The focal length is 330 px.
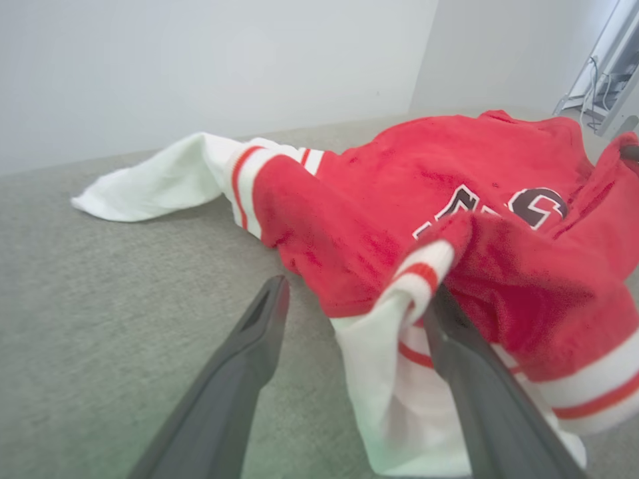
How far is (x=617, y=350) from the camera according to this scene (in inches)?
2.68

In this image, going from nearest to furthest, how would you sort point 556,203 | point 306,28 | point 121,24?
point 556,203 < point 121,24 < point 306,28

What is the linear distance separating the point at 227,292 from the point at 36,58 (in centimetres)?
36.4

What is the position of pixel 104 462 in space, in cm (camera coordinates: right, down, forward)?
(-7.0, 7.3, 11.4)

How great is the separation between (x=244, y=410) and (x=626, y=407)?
87 mm

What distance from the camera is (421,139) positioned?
11.40 inches

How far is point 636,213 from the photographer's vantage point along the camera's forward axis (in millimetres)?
230

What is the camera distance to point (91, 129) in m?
0.407

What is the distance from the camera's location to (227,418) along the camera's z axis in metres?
0.065

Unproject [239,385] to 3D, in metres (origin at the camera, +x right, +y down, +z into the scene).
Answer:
(-0.016, 0.030, 0.070)

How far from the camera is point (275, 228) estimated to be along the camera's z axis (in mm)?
162

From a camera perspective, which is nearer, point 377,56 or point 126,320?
point 126,320

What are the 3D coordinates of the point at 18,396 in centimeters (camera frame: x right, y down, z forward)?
(-10.9, 5.7, 12.7)

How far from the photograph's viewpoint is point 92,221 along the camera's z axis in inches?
7.78

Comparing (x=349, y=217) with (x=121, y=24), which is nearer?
(x=349, y=217)

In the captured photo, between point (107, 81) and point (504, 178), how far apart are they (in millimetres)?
435

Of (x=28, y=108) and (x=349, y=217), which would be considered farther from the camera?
(x=28, y=108)

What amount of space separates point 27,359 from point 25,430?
29 millimetres

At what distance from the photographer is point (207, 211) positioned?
208 millimetres

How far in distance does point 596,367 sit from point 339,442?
0.089 metres

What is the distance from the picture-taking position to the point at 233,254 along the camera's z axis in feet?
0.597

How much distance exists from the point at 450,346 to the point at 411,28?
0.641 m

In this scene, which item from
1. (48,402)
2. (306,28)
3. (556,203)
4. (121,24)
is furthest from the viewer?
(306,28)
